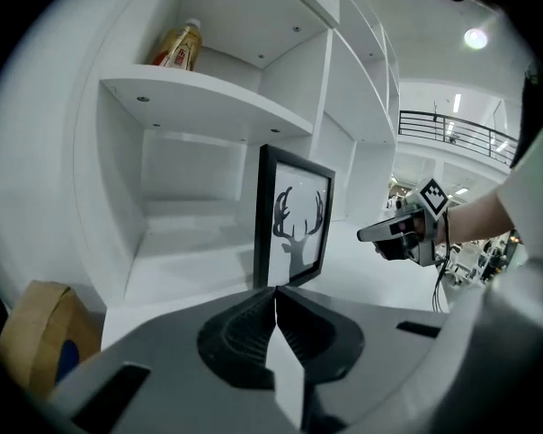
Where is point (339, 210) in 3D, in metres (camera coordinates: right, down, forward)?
(0.401, -0.037, 0.754)

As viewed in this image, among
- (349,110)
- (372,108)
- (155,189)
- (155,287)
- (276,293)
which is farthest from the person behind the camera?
(349,110)

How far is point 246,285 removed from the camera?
0.651ft

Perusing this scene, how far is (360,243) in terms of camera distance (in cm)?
47.2

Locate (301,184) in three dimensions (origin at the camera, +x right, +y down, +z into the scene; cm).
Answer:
(4.1, -4.4, 17.9)

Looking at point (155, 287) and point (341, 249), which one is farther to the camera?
point (341, 249)

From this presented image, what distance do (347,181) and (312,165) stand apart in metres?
0.75

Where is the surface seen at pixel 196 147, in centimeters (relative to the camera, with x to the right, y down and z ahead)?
(-18.9, -17.5, 29.7)

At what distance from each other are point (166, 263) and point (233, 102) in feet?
0.83

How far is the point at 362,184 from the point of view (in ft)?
2.34

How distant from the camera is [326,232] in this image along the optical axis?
0.24 m

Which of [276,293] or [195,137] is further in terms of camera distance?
[195,137]

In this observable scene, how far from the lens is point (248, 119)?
0.17 m

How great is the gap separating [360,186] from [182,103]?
890 millimetres

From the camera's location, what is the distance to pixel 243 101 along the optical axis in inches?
4.41

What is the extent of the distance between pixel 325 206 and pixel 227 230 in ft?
0.80

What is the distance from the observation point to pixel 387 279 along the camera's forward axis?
242 millimetres

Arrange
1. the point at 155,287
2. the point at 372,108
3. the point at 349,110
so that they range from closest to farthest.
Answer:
the point at 155,287
the point at 372,108
the point at 349,110

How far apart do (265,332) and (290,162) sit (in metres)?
0.17

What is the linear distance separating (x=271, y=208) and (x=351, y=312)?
0.390 feet

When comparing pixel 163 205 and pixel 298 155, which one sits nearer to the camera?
pixel 298 155

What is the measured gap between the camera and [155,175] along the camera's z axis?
25.8cm

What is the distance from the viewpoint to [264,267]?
0.16 metres
